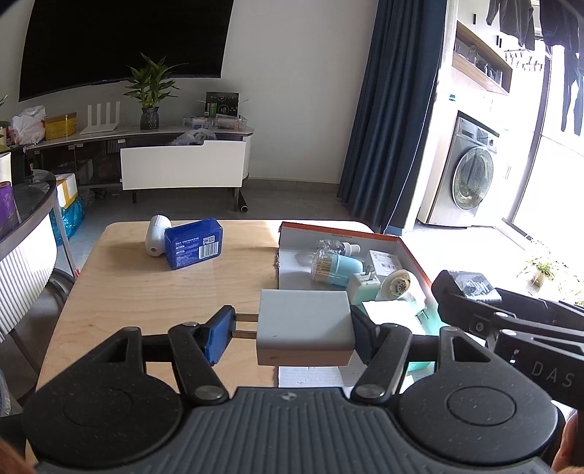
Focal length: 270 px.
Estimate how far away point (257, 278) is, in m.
0.41
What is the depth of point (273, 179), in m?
1.83
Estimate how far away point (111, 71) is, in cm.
104.5
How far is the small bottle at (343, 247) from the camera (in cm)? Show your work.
Real size ≈ 7.9 cm
Edge pixels: (318, 243), (359, 251)
Size in the image = √((359 − 318)² + (251 − 243)²) = 42 px
Depth = focal length × real size / size in the image = 270 × 7.9 / 42 = 50.8 cm
